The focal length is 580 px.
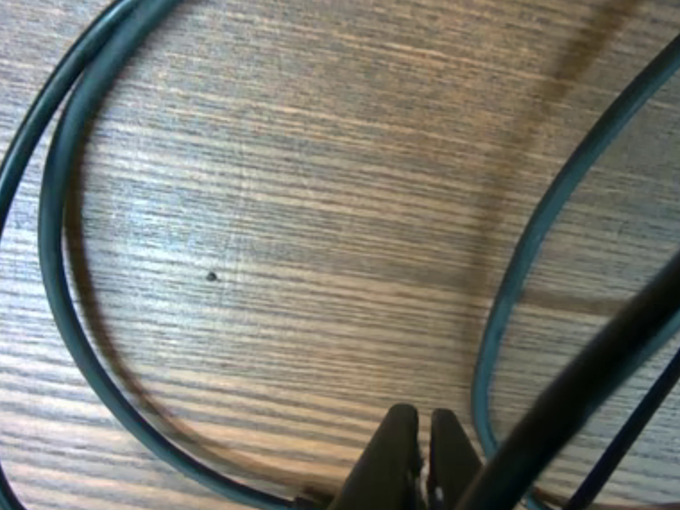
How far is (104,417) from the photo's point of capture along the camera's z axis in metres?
0.155

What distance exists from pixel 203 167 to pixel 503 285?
0.220 feet

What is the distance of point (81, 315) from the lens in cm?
14.0

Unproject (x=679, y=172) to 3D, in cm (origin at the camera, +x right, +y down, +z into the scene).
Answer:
(6.9, -1.7, 10.8)

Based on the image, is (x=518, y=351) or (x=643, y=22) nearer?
(x=643, y=22)

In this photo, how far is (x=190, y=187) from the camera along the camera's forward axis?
0.121 m

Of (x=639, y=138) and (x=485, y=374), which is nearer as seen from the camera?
(x=639, y=138)

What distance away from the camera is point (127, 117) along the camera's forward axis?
116 millimetres

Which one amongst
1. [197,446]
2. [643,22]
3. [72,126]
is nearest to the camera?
[643,22]

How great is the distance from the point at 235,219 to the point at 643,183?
84 mm

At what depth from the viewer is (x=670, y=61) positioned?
97 millimetres

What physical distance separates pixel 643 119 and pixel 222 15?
0.264 feet

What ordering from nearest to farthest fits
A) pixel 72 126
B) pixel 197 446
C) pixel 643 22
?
pixel 643 22 → pixel 72 126 → pixel 197 446

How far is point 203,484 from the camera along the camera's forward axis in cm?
16.2

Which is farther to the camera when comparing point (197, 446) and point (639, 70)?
point (197, 446)

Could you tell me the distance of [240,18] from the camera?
104 millimetres

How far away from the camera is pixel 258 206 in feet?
0.401

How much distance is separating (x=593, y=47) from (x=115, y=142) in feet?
0.303

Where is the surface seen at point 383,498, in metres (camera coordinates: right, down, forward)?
(0.005, 0.027, 0.065)

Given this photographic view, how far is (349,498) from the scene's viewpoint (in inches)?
2.57

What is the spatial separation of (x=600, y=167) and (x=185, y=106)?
8.1 centimetres

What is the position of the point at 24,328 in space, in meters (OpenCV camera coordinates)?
(-0.070, 0.016, 0.144)

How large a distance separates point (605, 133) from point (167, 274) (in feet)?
0.315
